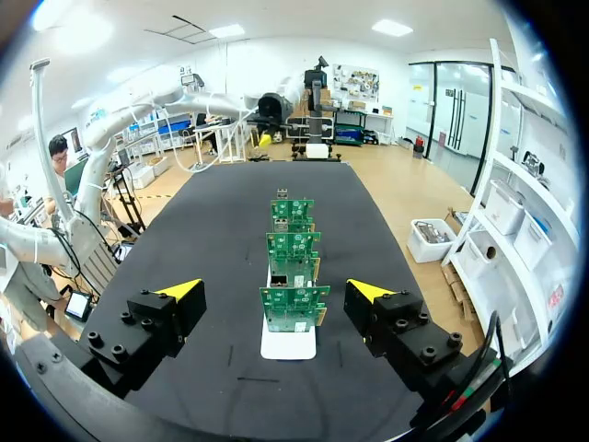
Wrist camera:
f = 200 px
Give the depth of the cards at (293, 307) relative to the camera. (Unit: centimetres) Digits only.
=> 18.8
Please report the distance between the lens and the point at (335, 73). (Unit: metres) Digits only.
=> 3.214
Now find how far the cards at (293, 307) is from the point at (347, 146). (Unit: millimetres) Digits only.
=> 3937
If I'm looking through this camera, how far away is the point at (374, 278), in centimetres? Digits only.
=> 32.8
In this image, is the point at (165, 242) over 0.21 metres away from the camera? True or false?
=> true
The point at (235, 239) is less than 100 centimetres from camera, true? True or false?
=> true
